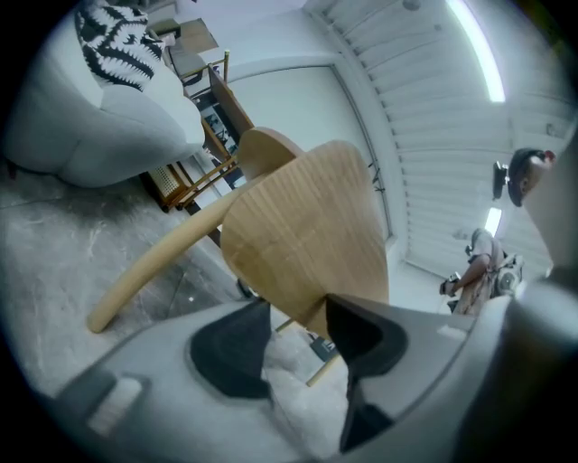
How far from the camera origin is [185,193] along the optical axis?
58.0 cm

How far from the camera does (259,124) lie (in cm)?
113.2

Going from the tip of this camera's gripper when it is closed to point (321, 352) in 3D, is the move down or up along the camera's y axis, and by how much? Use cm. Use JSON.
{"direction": "down", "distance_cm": 103.1}

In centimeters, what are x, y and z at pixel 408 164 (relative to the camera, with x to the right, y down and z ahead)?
(192.5, -108.8, 178.5)

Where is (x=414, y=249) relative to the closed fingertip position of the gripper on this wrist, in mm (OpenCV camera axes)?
(2912, 455, 2562)

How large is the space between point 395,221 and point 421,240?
882 millimetres

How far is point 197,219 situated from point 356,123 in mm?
2408

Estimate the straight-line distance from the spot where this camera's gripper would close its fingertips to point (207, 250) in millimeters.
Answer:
905

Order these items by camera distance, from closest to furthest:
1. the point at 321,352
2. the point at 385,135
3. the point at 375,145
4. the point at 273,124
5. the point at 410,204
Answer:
1. the point at 321,352
2. the point at 273,124
3. the point at 385,135
4. the point at 375,145
5. the point at 410,204

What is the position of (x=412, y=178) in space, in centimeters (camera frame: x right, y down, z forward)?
(206.6, -87.7, 188.6)

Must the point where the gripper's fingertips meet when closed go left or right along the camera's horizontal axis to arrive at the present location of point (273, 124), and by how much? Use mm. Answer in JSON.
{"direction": "left", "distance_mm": 230}

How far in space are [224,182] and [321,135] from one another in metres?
1.252

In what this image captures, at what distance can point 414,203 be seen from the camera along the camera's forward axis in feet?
6.913

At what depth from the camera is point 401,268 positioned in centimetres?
292.6

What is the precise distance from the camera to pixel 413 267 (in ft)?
9.034

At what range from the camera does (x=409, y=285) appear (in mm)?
2522

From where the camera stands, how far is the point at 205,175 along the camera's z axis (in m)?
0.618

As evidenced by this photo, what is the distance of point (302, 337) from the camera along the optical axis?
1039 millimetres

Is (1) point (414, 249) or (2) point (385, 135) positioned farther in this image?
(1) point (414, 249)

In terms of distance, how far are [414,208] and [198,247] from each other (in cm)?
332.2

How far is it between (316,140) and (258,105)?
2.455ft

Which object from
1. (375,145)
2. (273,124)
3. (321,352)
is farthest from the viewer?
(375,145)

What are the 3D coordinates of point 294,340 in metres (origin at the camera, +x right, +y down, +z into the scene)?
(0.000, 0.857, 0.869)

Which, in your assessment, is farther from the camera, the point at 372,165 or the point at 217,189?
the point at 372,165

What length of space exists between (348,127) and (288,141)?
2087mm

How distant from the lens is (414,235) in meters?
2.487

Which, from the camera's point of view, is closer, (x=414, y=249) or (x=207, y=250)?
(x=207, y=250)
